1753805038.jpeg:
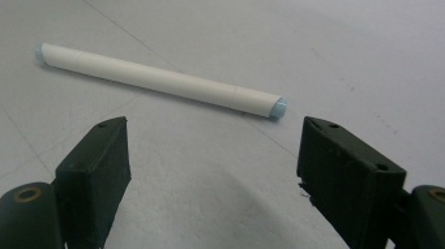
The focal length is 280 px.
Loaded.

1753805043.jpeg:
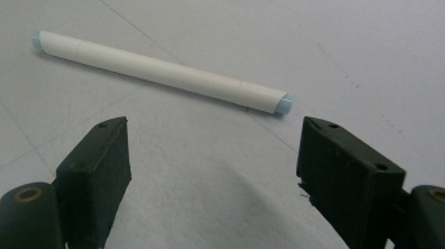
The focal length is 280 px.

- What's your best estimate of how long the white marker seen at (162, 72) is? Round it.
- In real life, the white marker seen at (162, 72) is about 15 centimeters long.
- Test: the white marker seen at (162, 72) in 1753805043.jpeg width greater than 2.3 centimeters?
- No.
